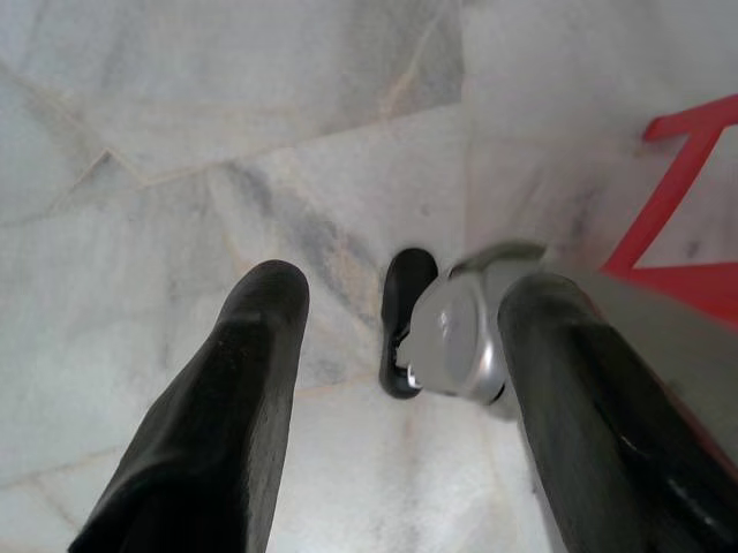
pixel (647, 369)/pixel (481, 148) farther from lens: Pixel (481, 148).
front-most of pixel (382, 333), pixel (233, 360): Pixel (233, 360).
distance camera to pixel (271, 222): 62.7 centimetres.
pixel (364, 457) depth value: 63.2 centimetres.
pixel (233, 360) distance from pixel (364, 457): 61.4 centimetres.
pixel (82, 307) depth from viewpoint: 62.1 centimetres.
